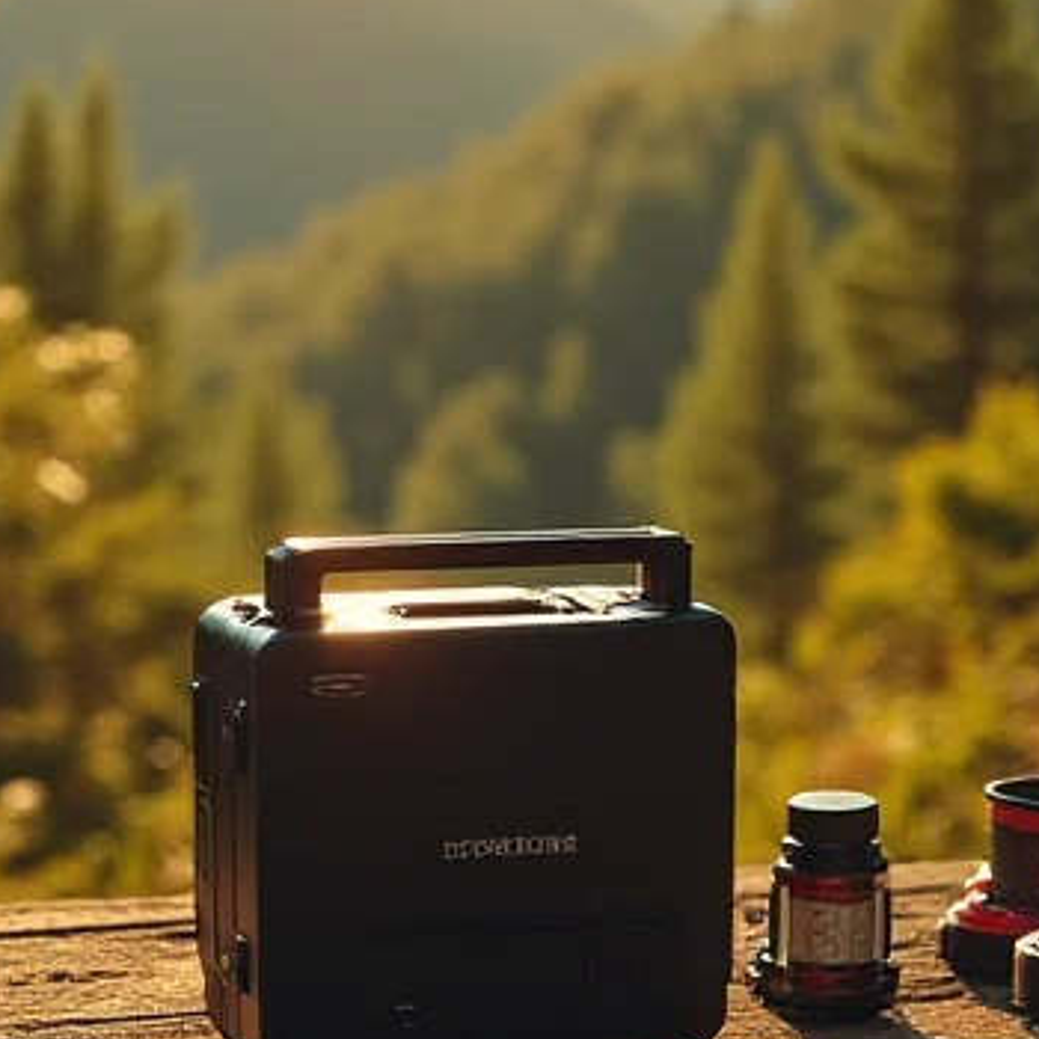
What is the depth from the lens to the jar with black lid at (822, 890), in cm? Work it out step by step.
Edges: (821, 790), (819, 1016)
Actual span parallel to the image plane ≈ 24.9 cm
Apparent span = √((821 − 819)² + (1016 − 790)²) = 226 px
Focal length ≈ 3220 px
Distance from the camera = focal length × actual span ÷ apparent span = 3220 × 24.9 ÷ 226 = 354.8 cm
